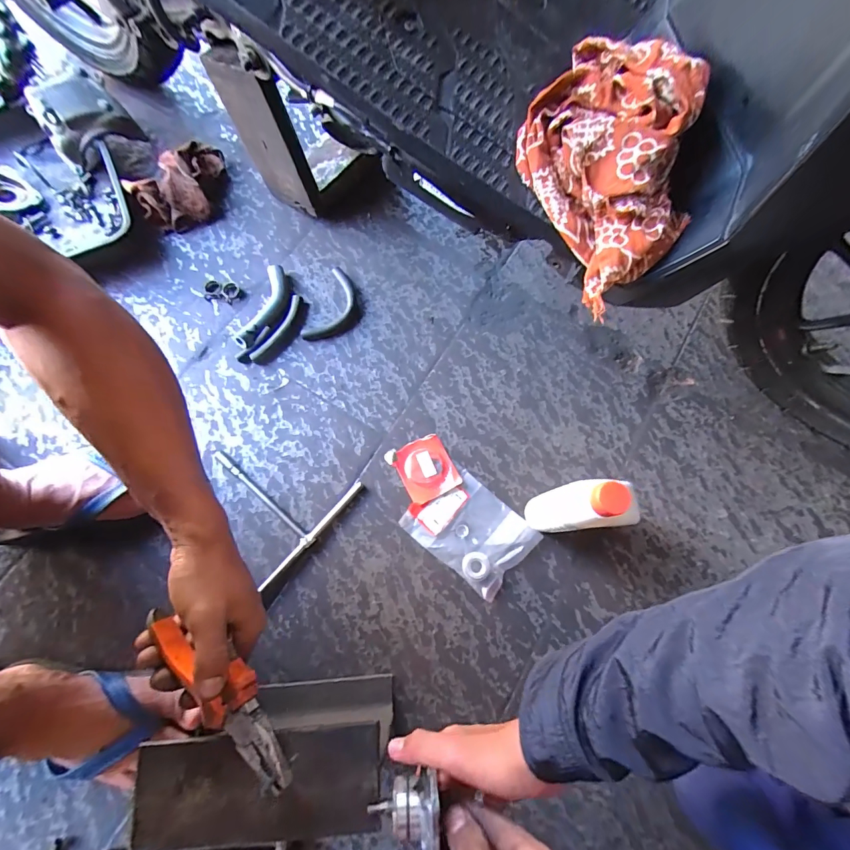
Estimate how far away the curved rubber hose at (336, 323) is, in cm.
61.7
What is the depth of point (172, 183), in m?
0.644
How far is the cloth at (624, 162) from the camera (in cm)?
32.0
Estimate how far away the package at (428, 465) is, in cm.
55.3
